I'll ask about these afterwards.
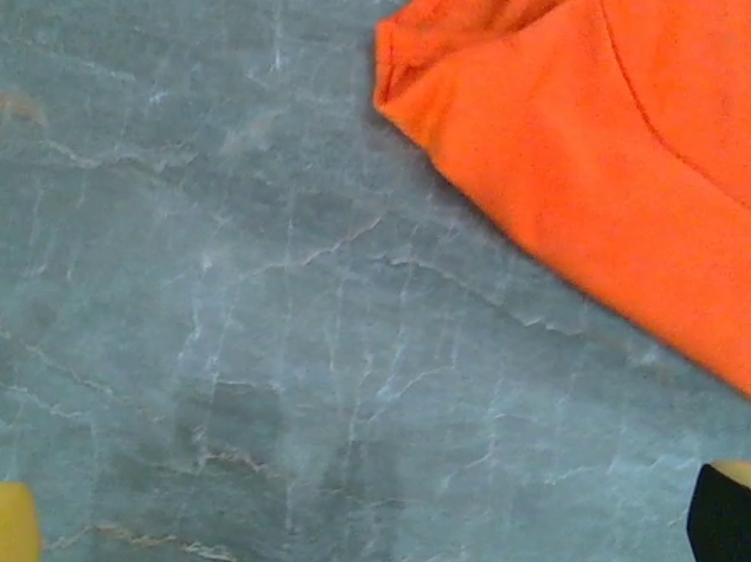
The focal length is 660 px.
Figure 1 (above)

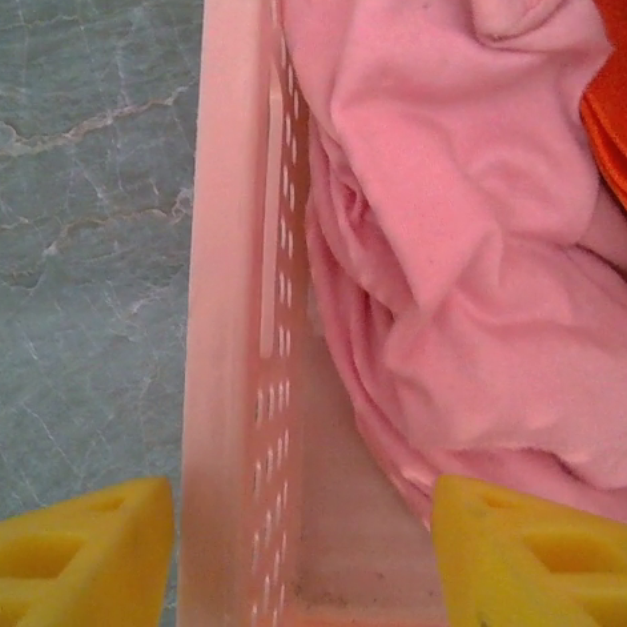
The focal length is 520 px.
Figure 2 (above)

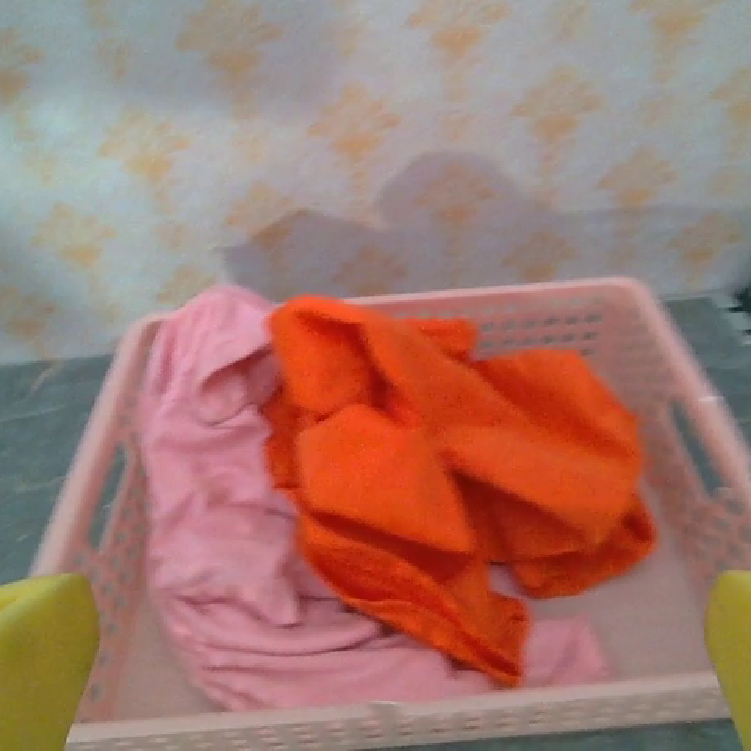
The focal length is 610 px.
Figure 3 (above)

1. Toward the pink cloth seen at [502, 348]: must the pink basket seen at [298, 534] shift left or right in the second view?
Right.
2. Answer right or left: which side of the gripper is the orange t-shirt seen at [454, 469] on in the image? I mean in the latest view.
Right.
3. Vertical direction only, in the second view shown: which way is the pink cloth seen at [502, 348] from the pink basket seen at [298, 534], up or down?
Up.
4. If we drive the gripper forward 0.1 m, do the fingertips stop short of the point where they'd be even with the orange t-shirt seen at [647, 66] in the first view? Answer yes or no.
Yes.
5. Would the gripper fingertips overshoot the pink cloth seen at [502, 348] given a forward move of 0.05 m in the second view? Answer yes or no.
Yes.
